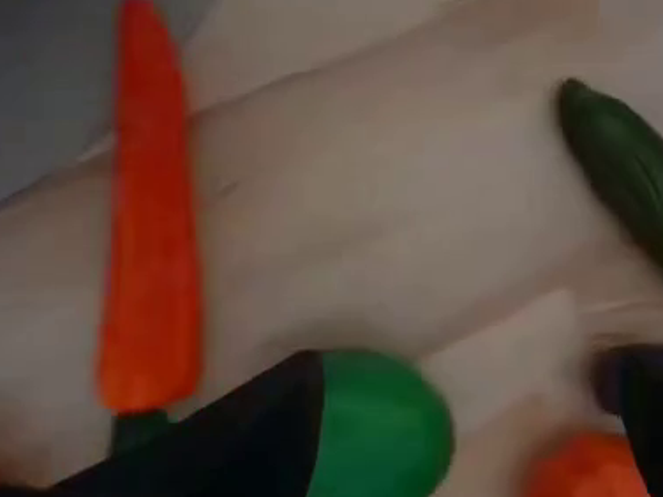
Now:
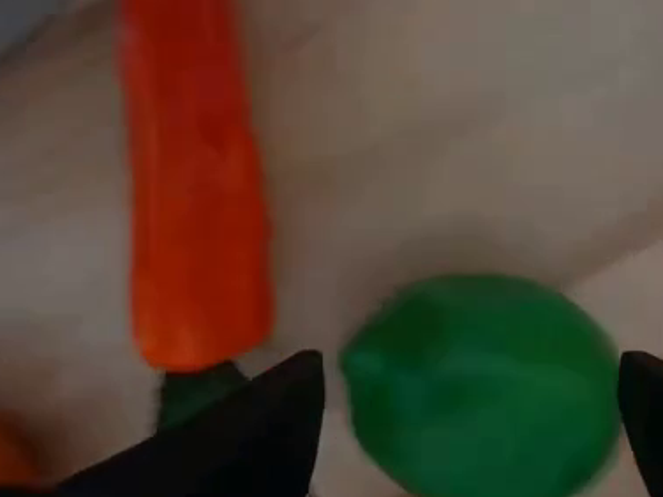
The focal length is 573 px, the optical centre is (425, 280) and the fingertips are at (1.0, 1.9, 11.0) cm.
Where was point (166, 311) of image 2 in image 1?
[126, 366]
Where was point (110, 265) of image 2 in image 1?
[77, 337]
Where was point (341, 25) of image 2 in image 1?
[260, 179]
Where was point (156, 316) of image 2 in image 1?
[117, 370]
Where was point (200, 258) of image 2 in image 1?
[153, 330]
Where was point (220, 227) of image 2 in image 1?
[169, 309]
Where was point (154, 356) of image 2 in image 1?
[111, 400]
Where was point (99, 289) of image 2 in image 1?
[66, 355]
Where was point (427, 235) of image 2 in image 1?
[317, 318]
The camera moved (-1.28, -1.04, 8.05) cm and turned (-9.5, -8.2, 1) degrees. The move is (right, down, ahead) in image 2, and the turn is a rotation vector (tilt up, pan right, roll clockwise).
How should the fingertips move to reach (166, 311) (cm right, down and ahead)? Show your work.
Match in image 1: (126, 366)
Lens distortion: small
Without the rotation = (126, 366) rotated by (9.5, 8.2, -1) degrees = (227, 272)
Parallax in x = 227 − 166 = 61 px
Pixels from centre = 227 − 425 = -198 px
Depth = (focal length × move right − pixels from centre × move ahead) ÷ parallax = (573 × (-1.28) − (-198) × 8.05) ÷ 61 = (-733.44 − (-1593.9)) ÷ 61 = 860.46 ÷ 61 = 14.1 cm
Right of the camera = (x − centre x) × depth ÷ focal length = (166 − 425) × 14.1 ÷ 573 = -6.4 cm
Down from the camera = (y − centre y) × depth ÷ focal length = (311 − 280) × 14.1 ÷ 573 = 0.8 cm
Offset = (right, down, depth) − fingertips = (-6.4, 0.8, 14.1) − (1.0, 1.9, 11.0) = (-7.4, -1.1, 3.1) cm
Would closing now pinch that exact spot? no
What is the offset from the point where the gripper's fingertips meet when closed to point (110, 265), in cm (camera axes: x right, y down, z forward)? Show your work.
Match in image 1: (77, 337)
Lens distortion: small
Without the rotation = (77, 337) rotated by (9.5, 8.2, -1) degrees = (182, 246)
Parallax in x = 182 − 110 = 72 px
Pixels from centre = 182 − 425 = -243 px
Depth = (focal length × move right − pixels from centre × move ahead) ÷ parallax = (573 × (-1.28) − (-243) × 8.05) ÷ 72 = (-733.44 − (-1956.15)) ÷ 72 = 1222.71 ÷ 72 = 17.0 cm
Right of the camera = (x − centre x) × depth ÷ focal length = (110 − 425) × 17.0 ÷ 573 = -9.3 cm
Down from the camera = (y − centre y) × depth ÷ focal length = (265 − 280) × 17.0 ÷ 573 = -0.4 cm
Offset = (right, down, depth) − fingertips = (-9.3, -0.4, 17.0) − (1.0, 1.9, 11.0) = (-10.3, -2.3, 6.0) cm
Would closing now pinch that exact spot? no
